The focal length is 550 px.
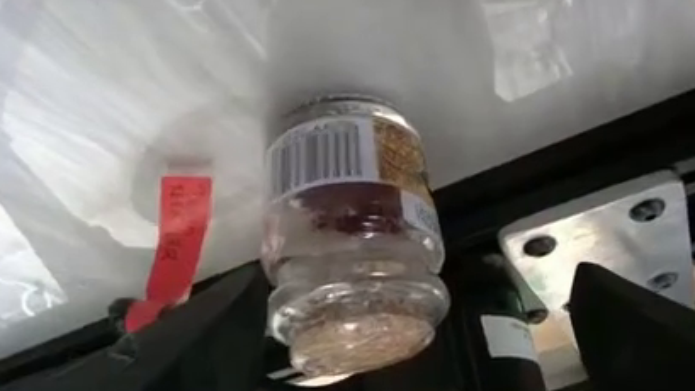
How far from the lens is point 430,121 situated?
144mm

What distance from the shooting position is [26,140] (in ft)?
0.46

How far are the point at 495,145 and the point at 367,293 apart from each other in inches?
2.55

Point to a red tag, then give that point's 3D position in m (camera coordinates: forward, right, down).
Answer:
[175, 238], at (0.162, -0.049, 0.013)

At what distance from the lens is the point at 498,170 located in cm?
16.2

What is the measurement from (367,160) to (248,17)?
39 mm

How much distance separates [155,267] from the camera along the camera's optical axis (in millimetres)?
161

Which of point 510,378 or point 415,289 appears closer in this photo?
point 415,289

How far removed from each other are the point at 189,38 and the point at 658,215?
0.13m

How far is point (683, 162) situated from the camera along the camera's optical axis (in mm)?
138

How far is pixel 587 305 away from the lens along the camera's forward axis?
0.10 meters

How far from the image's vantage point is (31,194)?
0.16 metres

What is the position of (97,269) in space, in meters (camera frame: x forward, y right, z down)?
(0.191, -0.084, 0.025)

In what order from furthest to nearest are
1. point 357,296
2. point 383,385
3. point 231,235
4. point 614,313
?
point 231,235, point 383,385, point 357,296, point 614,313

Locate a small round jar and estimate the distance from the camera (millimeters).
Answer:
(354, 230), 117 millimeters

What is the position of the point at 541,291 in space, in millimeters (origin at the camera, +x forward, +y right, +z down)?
(172, 62, 30)

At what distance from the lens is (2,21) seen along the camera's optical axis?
11.2 centimetres

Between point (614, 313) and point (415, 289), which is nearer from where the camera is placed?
point (614, 313)
